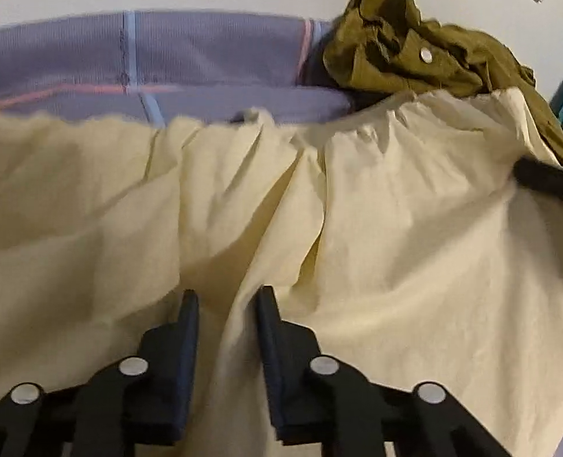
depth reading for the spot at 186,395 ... 7.6 centimeters
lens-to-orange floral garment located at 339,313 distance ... can't see any orange floral garment
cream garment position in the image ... 398,228
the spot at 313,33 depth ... 29.3 centimeters
